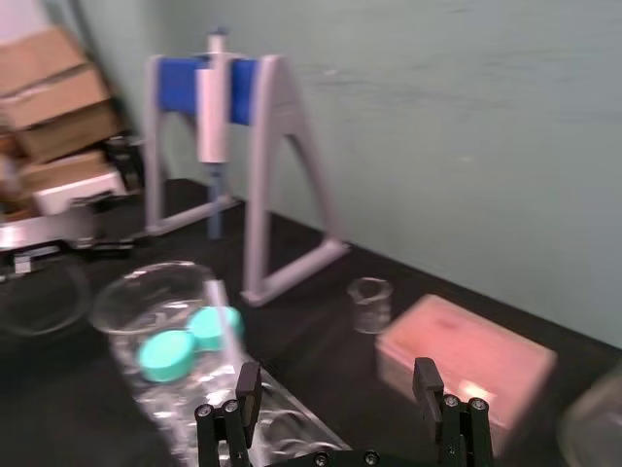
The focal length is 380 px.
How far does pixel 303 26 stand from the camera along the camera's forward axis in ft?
2.635

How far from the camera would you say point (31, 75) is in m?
1.475

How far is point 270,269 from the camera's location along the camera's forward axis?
0.544 meters

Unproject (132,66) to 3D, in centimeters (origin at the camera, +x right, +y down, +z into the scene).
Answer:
(-71.2, -67.6, 148.4)

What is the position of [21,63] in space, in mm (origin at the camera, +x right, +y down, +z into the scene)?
(-1124, -675, 1456)

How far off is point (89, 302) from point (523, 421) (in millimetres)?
517

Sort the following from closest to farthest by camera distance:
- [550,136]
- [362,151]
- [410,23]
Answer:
[550,136] < [410,23] < [362,151]

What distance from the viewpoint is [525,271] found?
68.9 centimetres

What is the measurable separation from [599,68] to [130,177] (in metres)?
1.688

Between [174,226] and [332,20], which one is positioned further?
[332,20]

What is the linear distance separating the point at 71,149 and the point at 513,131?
1.734 meters

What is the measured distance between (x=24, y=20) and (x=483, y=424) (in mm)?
2734

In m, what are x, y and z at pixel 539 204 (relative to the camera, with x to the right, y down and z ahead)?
(0.366, -0.057, 0.618)

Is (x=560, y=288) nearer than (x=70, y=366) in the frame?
No

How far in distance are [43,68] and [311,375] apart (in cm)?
173.6

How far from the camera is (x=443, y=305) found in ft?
1.204

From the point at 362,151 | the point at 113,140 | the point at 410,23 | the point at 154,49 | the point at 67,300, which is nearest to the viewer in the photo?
the point at 67,300

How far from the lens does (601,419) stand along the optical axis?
29.0 centimetres

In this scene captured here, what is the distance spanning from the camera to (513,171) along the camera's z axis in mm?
626

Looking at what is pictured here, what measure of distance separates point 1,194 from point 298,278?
2.349 meters

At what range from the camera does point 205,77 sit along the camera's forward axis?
41.4 cm

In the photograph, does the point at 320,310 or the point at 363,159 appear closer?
the point at 320,310

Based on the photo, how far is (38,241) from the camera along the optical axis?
40.9 cm
